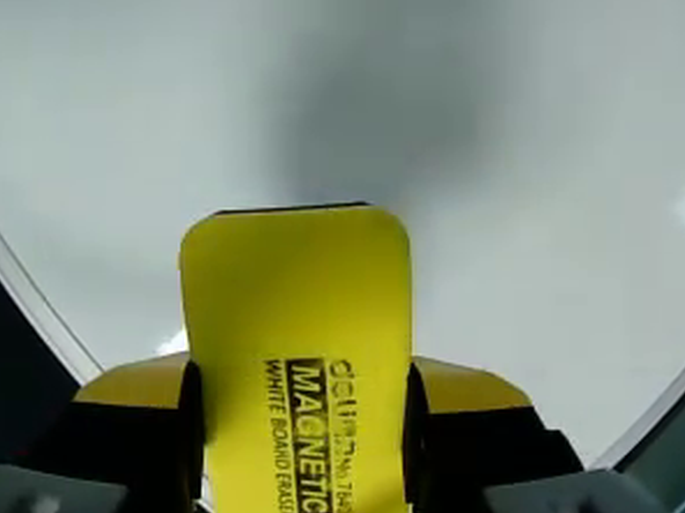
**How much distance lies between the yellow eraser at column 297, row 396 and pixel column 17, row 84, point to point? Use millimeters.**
Around 217 millimeters, point to point.

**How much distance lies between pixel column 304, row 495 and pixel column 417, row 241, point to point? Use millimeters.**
Around 144 millimeters, point to point.

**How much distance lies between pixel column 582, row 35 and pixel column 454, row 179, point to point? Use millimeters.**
Around 106 millimeters, point to point.

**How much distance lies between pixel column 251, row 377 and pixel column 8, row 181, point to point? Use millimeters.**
Around 196 millimeters, point to point.

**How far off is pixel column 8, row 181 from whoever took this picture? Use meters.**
About 0.207 meters from the camera.

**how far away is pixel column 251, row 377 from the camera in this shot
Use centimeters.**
Around 9.8 centimeters.

